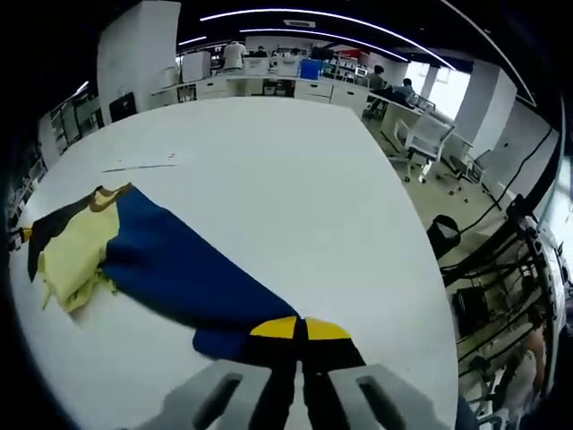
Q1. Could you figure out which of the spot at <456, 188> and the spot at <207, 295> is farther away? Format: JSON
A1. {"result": "spot at <456, 188>"}

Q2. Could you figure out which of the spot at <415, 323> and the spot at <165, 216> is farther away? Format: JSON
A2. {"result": "spot at <165, 216>"}

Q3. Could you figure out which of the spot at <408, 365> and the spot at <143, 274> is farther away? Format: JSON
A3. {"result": "spot at <143, 274>"}

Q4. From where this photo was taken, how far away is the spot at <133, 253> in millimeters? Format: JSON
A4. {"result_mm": 168}

